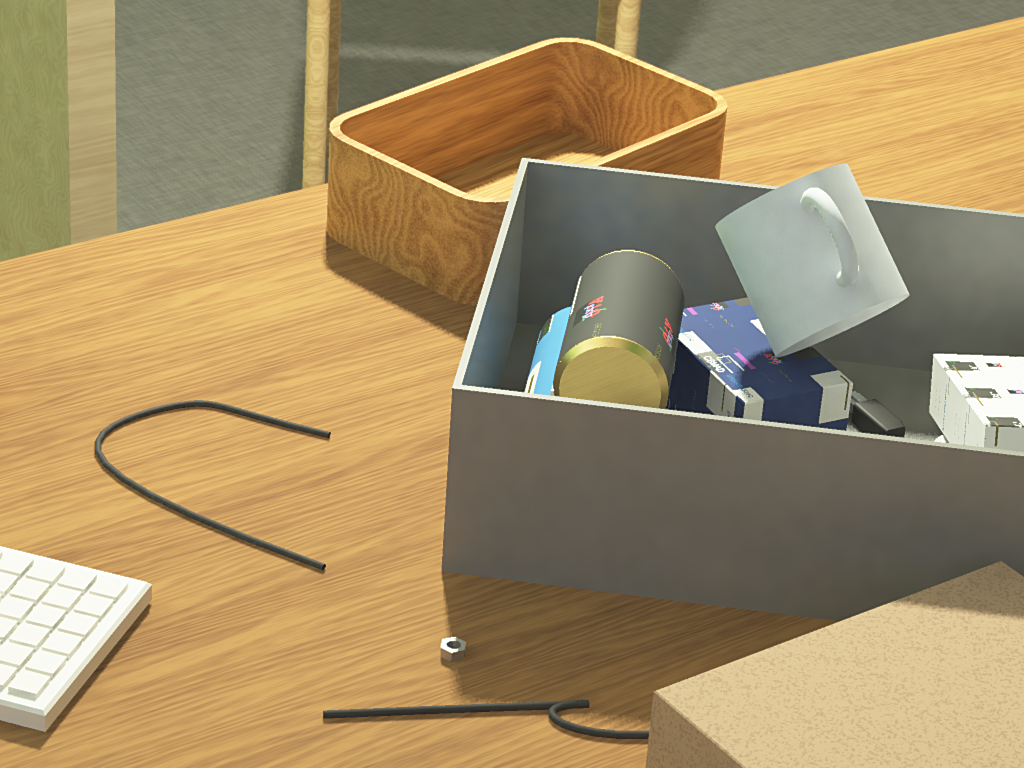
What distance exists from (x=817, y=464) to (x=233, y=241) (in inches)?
21.86

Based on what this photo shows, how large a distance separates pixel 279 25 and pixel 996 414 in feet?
9.497

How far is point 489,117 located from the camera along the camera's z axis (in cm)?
204.0

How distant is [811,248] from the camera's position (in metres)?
1.620

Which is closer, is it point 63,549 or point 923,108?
point 63,549

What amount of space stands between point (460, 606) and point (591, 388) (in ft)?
0.476

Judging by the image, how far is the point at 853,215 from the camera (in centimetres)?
163.3

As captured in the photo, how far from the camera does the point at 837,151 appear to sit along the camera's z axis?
211.1 centimetres

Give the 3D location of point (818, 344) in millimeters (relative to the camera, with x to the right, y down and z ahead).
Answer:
(199, -26, 1819)

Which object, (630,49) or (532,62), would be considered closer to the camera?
(532,62)

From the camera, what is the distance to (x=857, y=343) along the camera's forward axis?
5.956ft

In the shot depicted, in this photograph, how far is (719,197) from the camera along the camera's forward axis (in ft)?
5.831

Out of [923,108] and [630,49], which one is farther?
[630,49]

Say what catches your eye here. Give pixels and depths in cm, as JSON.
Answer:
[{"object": "mug", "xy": [811, 259], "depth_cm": 162.0}]

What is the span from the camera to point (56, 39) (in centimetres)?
278.1

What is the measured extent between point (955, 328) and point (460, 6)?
2.738m

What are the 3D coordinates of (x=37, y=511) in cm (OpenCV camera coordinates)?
(-27.3, 7.3, 161.5)

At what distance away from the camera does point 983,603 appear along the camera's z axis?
1.489 m
